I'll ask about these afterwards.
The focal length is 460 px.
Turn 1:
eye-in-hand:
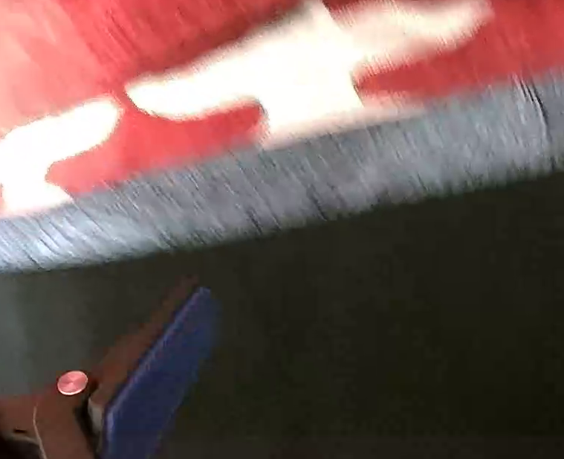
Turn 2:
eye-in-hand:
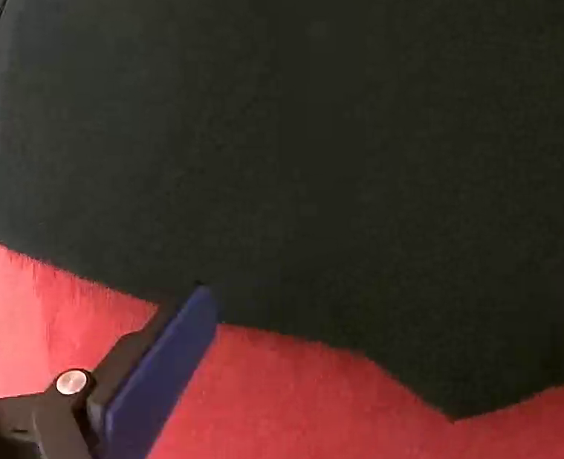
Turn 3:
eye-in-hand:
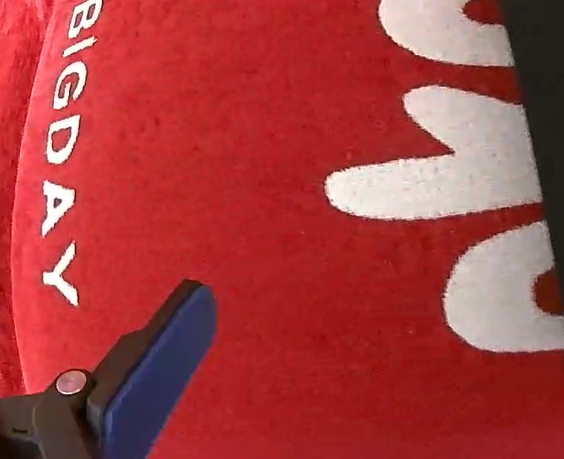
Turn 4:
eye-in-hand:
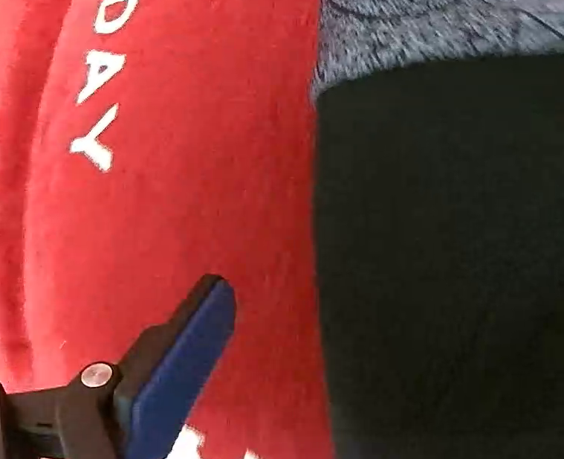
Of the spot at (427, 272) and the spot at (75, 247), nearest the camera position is the spot at (427, 272).
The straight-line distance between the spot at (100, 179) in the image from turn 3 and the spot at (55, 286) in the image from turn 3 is 6.8 cm.
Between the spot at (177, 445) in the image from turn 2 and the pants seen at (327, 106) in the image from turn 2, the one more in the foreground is the pants seen at (327, 106) in the image from turn 2.
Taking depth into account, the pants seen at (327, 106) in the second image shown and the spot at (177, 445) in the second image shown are 13.6 cm apart.
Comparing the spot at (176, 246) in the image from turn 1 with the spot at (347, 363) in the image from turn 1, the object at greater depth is the spot at (176, 246) in the image from turn 1.
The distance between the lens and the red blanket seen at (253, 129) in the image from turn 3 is 21.1 cm.
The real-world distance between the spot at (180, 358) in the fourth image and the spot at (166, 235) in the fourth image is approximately 11.0 cm.
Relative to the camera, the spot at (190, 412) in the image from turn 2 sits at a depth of 15.9 cm.
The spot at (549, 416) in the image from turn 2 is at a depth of 12.8 cm.
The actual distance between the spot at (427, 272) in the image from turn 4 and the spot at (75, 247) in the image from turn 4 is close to 16.6 cm.
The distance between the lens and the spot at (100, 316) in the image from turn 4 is 20.4 cm.
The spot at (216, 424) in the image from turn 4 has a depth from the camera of 19.8 cm.
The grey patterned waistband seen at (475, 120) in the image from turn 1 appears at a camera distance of 16.0 cm.
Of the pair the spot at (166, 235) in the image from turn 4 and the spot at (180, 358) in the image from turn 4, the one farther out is the spot at (166, 235) in the image from turn 4.
